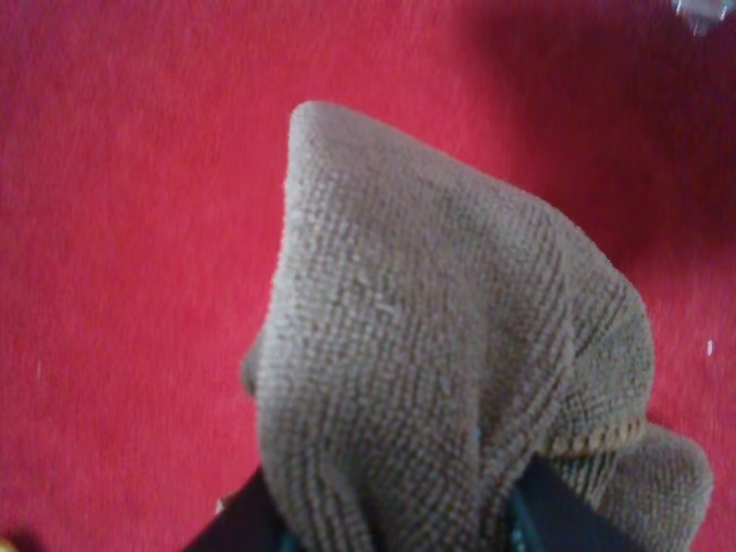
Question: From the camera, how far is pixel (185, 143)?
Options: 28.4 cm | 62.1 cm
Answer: 28.4 cm

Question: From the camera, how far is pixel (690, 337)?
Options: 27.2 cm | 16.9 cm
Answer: 27.2 cm

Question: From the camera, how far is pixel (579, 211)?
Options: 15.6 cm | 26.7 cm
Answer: 26.7 cm

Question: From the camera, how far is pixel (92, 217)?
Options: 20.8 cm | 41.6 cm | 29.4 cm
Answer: 29.4 cm

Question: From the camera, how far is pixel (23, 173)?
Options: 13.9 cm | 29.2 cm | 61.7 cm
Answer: 29.2 cm

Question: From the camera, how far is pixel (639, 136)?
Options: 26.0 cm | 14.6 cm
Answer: 26.0 cm

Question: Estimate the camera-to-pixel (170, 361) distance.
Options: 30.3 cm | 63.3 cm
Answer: 30.3 cm

